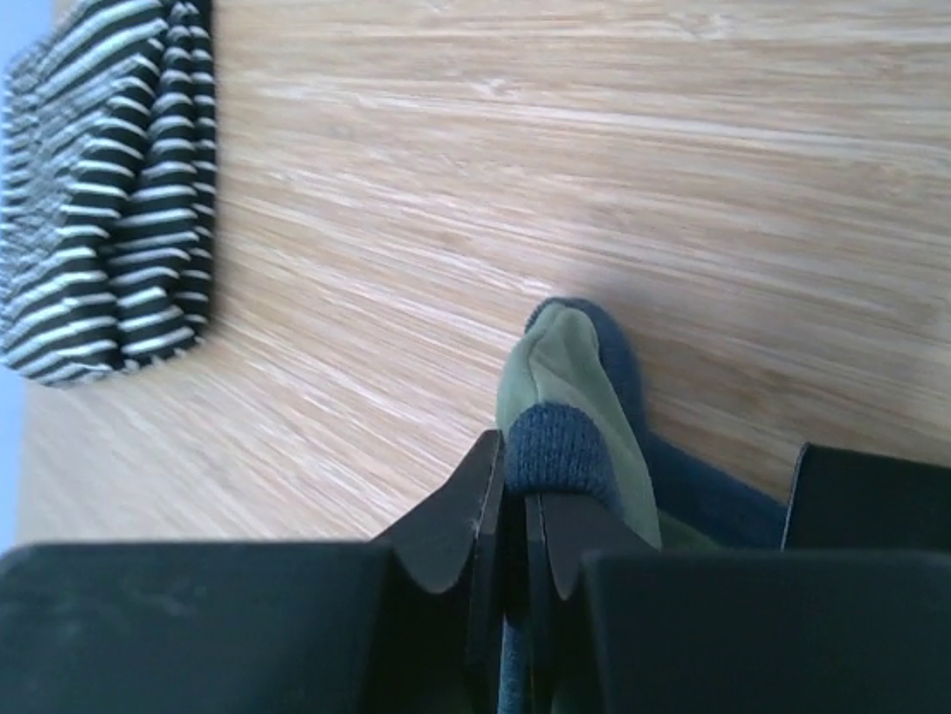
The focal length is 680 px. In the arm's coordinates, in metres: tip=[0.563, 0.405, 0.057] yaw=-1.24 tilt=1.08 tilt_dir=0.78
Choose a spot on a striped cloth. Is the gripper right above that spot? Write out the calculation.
Striped cloth: at (105, 227)
Spot straight below the gripper: (591, 440)
Gap right in the picture ≈ -0.201 m
Gap up in the picture ≈ 0.076 m
Picture right, in the arm's axes = (cos(yaw), sin(yaw)) = (cos(-1.24), sin(-1.24)) = (0.325, -0.946)
Picture up, in the arm's axes = (-sin(yaw), cos(yaw)) = (0.946, 0.325)
Move = gap right * picture right + gap up * picture up = -0.201 * (0.325, -0.946) + 0.076 * (0.946, 0.325) = (0.007, 0.215) m
Goal = tip + move = (0.563, 0.405) + (0.007, 0.215) = (0.570, 0.620) m
Length of the move = sqrt(0.007^2 + 0.215^2) = 0.215 m
Lined up (within 0.02 m)? 0.215 >= 0.02, so no
